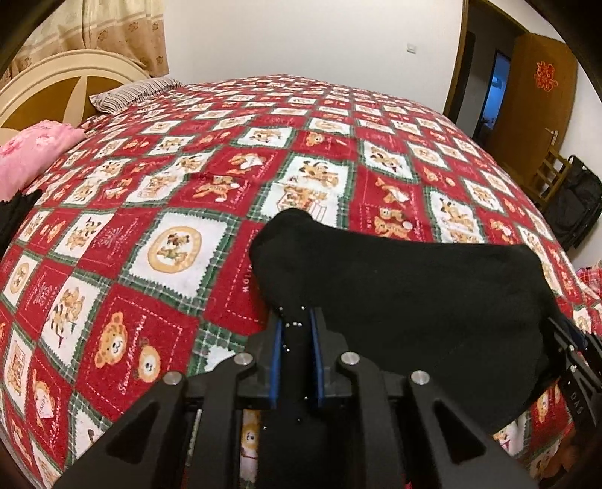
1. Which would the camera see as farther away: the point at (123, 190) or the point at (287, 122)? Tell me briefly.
Farther: the point at (287, 122)
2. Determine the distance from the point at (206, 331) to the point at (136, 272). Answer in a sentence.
That's roughly 0.088 m.
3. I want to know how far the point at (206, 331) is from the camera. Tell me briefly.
0.135 m or so.
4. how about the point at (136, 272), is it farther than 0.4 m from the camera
no
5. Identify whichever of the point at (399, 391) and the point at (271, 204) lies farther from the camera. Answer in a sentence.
The point at (271, 204) is farther.
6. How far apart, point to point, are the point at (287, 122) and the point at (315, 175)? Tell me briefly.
Estimated: 0.201 m.
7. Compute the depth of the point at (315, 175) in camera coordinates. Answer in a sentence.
It's about 0.267 m away.
